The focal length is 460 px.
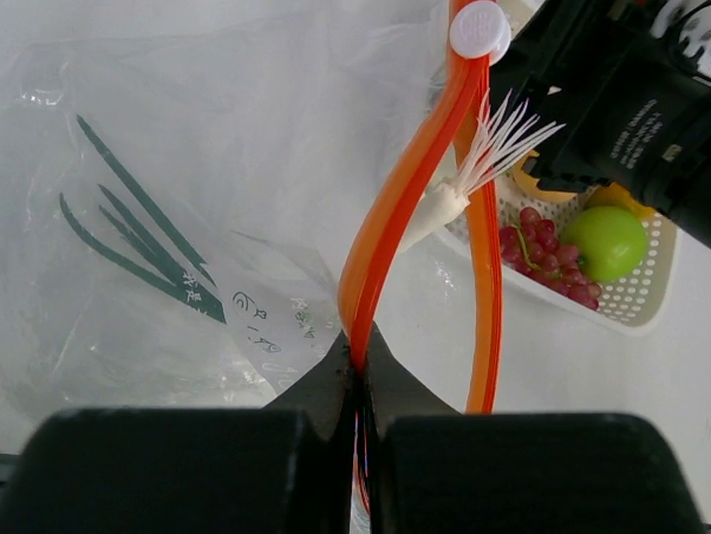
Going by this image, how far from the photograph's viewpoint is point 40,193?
0.293m

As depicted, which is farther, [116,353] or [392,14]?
[392,14]

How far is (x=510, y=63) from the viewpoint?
0.769ft

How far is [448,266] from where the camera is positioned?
44.5 cm

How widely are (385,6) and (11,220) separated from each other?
1.147 feet

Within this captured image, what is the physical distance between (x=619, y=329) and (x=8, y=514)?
493 millimetres

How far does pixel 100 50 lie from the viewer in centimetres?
31.4

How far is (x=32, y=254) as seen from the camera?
0.289 m

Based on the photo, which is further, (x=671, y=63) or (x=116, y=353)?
(x=116, y=353)

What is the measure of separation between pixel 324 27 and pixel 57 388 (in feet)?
1.118

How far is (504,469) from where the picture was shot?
3.1cm

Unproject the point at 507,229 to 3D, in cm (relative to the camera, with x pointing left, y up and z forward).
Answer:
(-15.1, 3.7, 45.6)

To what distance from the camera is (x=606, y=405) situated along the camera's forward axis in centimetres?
55.2

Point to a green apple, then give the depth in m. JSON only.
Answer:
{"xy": [605, 242], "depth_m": 0.462}

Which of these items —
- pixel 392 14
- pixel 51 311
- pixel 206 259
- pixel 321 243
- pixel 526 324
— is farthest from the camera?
pixel 526 324

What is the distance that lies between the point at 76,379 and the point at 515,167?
415mm

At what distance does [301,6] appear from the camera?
1.272ft

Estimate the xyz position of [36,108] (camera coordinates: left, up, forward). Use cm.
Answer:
(20.2, 10.0, 29.5)
